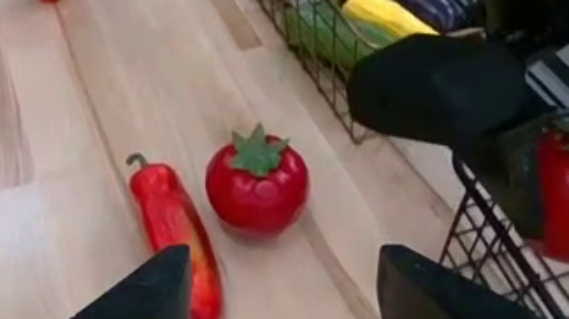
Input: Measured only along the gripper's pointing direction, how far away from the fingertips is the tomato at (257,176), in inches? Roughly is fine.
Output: 9 in.
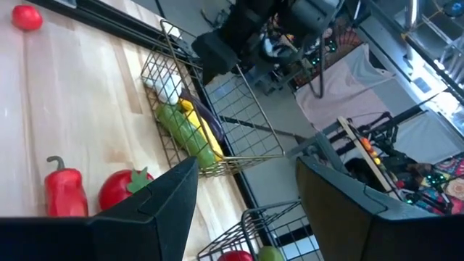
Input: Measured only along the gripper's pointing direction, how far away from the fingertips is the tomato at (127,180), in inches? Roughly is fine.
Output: 5 in.
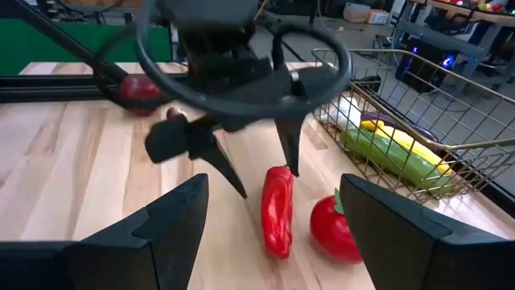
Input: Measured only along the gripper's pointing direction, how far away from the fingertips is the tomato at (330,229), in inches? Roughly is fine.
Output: 4 in.
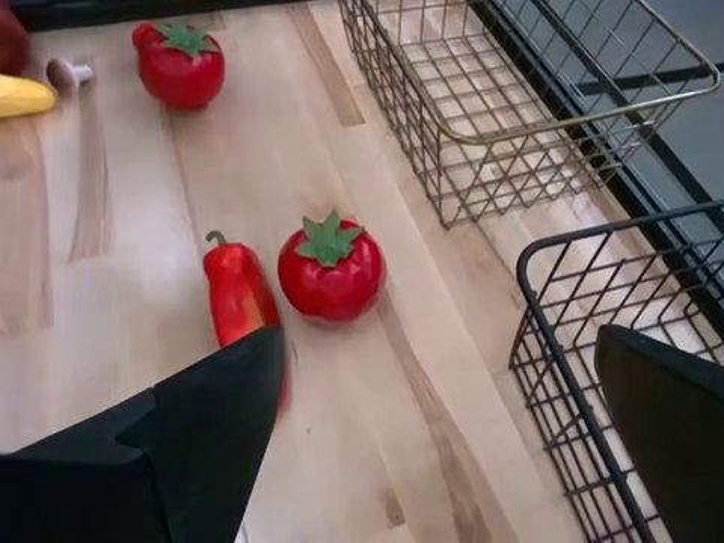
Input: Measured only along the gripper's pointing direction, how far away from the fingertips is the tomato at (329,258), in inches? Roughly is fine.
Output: 7 in.
